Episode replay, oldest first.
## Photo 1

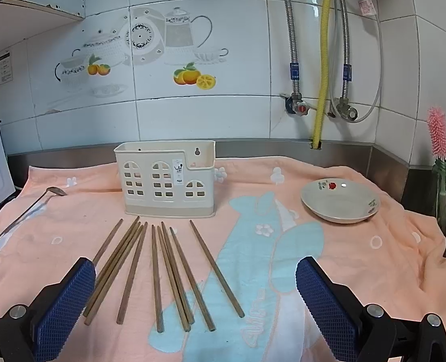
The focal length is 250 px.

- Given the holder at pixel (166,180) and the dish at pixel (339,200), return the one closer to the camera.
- the holder
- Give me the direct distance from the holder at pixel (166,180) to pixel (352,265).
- 36.9 cm
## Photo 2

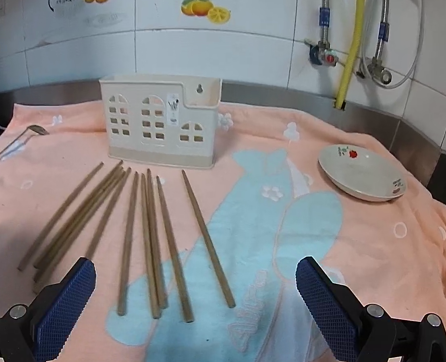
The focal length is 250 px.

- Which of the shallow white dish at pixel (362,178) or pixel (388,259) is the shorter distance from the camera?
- pixel (388,259)
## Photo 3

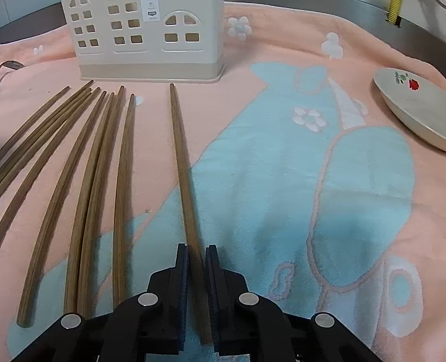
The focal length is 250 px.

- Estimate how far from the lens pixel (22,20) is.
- 31.5 cm
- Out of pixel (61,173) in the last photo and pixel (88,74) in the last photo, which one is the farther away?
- pixel (88,74) in the last photo
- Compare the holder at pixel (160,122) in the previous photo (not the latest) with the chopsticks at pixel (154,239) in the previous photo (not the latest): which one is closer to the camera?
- the chopsticks
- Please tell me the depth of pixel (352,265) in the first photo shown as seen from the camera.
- 35.2 cm
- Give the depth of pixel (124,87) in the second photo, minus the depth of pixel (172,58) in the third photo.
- 9.9 cm
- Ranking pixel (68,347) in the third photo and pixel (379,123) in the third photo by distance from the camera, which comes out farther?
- pixel (379,123) in the third photo
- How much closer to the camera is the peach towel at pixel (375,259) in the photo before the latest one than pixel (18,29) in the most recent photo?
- 5.8 cm
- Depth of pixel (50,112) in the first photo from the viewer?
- 56.1 cm
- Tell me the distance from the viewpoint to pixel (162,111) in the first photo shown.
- 58.5 cm
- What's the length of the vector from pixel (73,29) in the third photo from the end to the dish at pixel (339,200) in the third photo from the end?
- 79.2 cm
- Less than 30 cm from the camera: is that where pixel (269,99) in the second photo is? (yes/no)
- no
